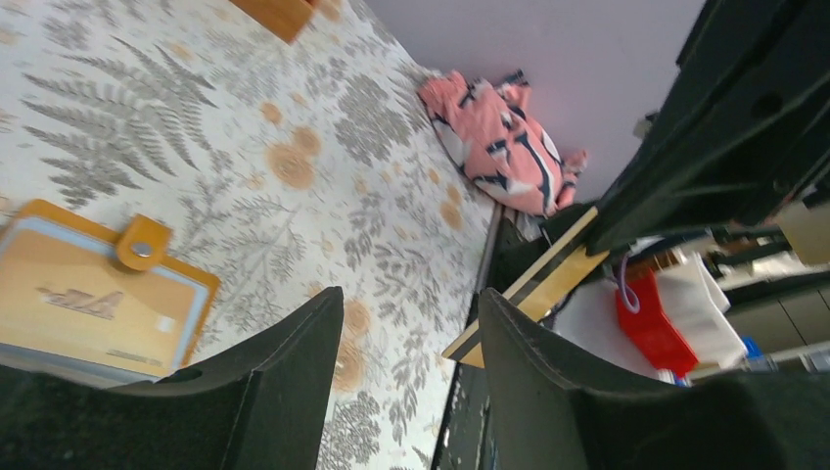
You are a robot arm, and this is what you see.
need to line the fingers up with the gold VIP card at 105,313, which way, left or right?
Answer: left
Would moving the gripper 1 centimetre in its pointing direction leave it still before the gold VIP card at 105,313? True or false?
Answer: True.
